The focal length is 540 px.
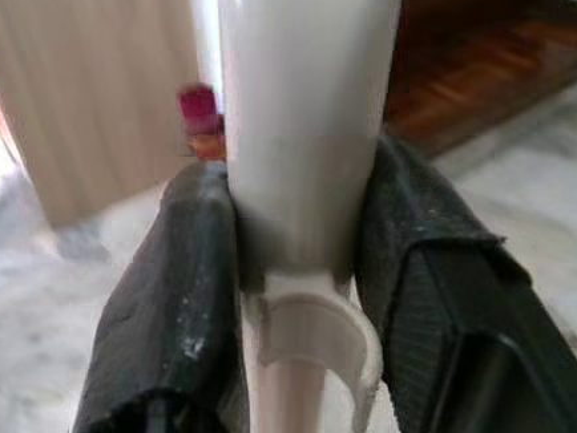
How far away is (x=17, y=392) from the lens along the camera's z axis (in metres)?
0.929

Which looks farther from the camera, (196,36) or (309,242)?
(196,36)

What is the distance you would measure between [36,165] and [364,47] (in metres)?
1.229

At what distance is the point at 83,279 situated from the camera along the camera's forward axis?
113.2cm

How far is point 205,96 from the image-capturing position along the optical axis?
1.103 m

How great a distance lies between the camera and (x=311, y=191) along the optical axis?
74 mm

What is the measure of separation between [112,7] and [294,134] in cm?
114.4

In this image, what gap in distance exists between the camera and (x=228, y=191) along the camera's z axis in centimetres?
8.0

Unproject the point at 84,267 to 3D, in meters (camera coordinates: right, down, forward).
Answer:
(-0.451, 0.113, 1.161)

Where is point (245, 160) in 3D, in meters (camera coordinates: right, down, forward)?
(-0.006, -0.008, 0.074)

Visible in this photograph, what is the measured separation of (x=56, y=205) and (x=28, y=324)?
0.311 meters

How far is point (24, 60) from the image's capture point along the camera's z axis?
1.018m

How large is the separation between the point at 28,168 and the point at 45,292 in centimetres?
27.9

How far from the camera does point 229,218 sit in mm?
74

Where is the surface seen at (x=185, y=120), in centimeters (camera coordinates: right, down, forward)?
(-21.8, -20.4, 111.6)

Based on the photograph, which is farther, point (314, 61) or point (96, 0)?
point (96, 0)

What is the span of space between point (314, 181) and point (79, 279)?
1.161 m

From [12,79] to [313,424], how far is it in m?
1.106

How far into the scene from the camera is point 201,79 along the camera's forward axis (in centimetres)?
127.8

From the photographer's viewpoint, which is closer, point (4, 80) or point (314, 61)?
point (314, 61)

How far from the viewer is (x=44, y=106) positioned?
1.092m
